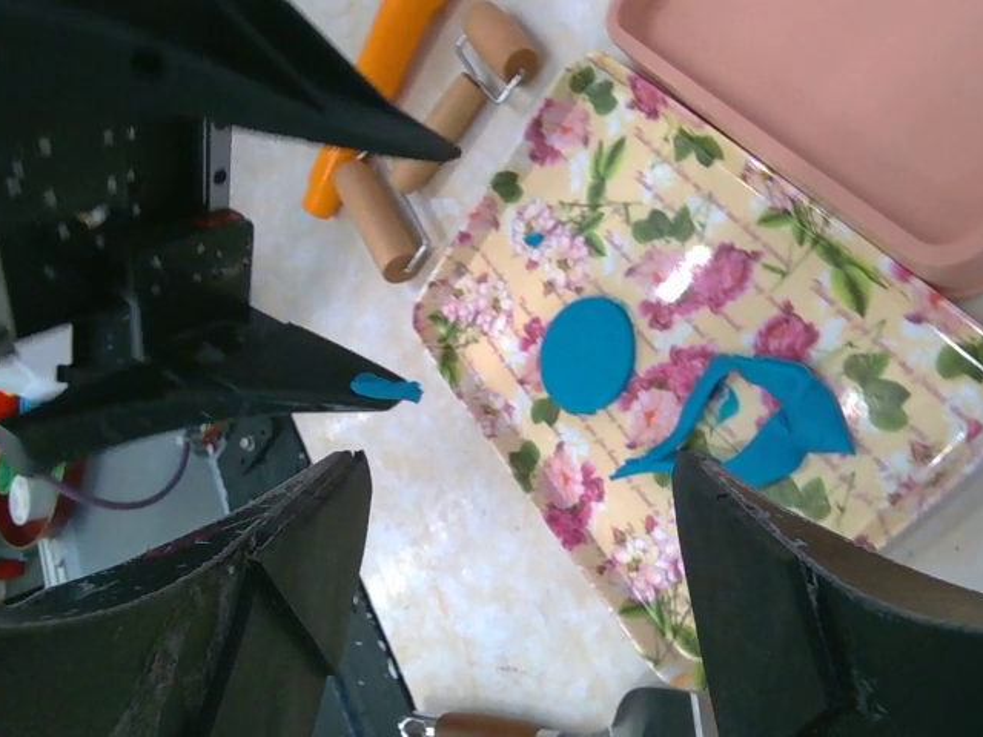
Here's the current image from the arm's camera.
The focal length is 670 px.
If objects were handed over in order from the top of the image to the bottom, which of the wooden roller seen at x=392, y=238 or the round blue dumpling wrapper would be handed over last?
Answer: the round blue dumpling wrapper
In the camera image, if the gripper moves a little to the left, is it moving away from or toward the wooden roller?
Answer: toward
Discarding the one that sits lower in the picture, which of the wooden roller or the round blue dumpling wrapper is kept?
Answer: the wooden roller
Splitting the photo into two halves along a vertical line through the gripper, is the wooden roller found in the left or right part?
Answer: left
